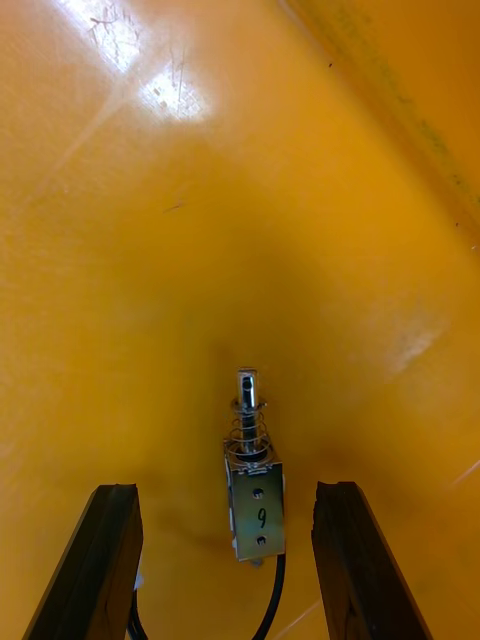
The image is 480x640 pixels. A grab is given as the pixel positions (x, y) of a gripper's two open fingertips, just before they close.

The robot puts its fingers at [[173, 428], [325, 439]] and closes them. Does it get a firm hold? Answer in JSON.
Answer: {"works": true}

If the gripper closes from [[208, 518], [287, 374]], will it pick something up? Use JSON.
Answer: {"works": false, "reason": "slips"}

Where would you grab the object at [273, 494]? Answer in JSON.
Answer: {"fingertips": [[182, 459], [309, 441]]}

